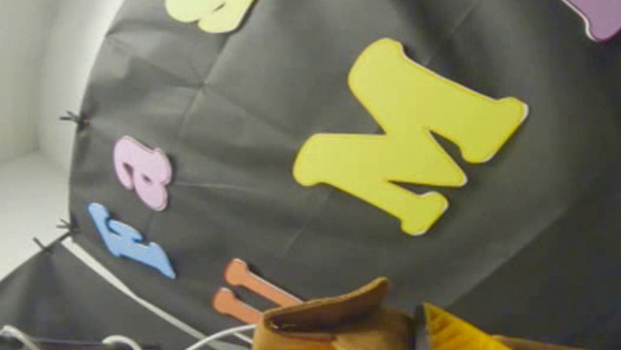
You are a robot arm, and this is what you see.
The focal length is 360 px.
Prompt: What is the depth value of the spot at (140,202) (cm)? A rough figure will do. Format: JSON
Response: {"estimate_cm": 79}

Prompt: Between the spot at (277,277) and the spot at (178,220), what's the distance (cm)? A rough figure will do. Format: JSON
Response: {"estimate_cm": 27}

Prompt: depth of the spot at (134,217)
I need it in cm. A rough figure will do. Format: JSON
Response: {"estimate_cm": 81}

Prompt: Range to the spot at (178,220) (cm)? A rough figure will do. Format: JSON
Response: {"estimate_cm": 78}

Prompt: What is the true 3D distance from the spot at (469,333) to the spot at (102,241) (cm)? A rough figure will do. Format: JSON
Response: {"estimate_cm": 100}

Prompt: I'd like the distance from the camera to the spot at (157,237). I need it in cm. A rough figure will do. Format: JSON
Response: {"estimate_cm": 81}

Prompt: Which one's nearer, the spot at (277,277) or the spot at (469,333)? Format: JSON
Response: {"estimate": "spot at (469,333)"}

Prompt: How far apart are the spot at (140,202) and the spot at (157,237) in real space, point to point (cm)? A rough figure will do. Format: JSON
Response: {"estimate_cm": 10}

